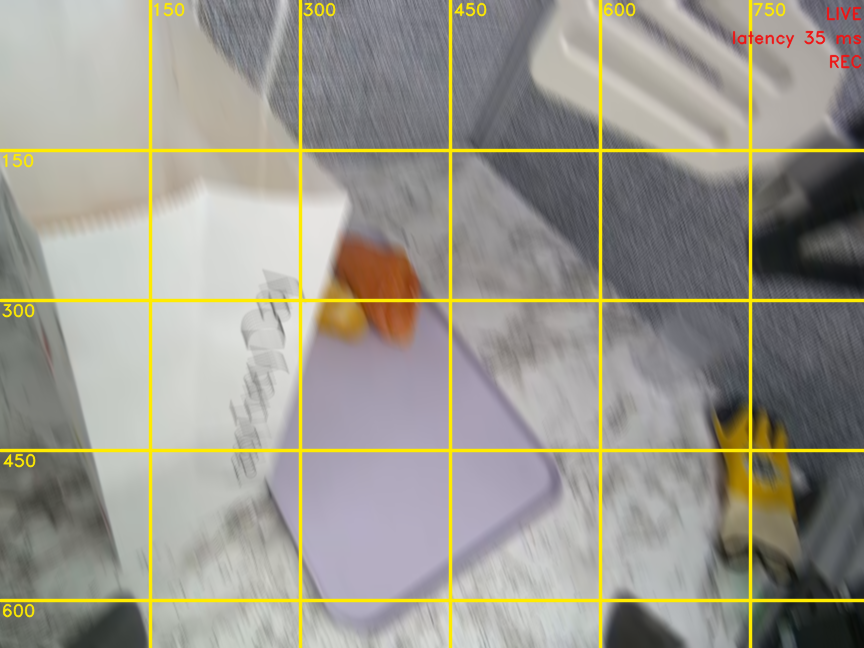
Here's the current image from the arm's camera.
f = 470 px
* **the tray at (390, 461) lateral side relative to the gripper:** right
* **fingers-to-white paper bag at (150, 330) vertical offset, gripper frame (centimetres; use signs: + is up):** +1.3
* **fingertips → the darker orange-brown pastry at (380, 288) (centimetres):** 43.0
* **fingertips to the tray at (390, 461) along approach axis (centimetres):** 28.3
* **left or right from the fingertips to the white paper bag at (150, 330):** left
